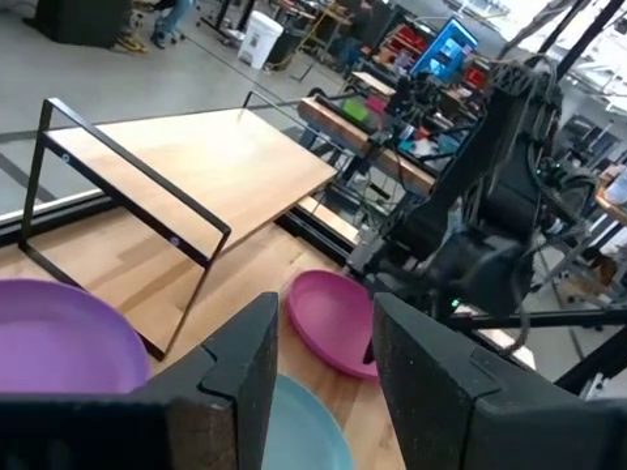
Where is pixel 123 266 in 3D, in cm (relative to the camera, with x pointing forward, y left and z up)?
(49.6, 22.8, -3.8)

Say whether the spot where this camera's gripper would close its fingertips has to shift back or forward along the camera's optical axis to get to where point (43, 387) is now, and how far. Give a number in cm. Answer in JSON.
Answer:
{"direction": "forward", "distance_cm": 23.0}

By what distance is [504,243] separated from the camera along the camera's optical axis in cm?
44.1

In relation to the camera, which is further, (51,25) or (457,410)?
(51,25)

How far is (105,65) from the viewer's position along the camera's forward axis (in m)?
3.09

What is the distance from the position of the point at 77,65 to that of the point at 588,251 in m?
4.32

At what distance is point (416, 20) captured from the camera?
4165 mm

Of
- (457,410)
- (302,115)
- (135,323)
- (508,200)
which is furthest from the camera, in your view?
(302,115)

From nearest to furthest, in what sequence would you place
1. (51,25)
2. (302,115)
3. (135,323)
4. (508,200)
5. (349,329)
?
1. (135,323)
2. (508,200)
3. (349,329)
4. (302,115)
5. (51,25)

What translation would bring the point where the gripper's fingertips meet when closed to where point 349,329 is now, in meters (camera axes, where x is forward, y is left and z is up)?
(0.526, -0.048, -0.122)

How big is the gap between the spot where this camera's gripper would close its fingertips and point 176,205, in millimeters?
310

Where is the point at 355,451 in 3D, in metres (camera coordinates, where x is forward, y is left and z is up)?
(0.461, -0.046, -0.237)

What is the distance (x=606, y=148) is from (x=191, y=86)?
3.88 metres

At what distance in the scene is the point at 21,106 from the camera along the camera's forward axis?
214.0cm

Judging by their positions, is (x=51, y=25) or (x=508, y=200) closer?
(x=508, y=200)

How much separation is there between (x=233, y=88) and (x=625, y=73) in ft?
12.00

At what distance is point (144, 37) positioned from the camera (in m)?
3.88

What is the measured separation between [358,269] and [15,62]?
9.075 feet

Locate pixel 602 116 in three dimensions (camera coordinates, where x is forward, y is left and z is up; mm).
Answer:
(4078, -2710, 1107)

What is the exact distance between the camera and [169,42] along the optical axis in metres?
4.27

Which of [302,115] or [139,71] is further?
[139,71]

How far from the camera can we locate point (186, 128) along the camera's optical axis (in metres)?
0.54

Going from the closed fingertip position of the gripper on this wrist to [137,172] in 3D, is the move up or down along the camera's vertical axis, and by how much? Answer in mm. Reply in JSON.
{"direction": "up", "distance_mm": 79}

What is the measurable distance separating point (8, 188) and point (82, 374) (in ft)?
5.50

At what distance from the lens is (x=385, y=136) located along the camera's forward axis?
1.88 meters

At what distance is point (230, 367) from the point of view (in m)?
0.07

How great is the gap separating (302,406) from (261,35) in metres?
4.82
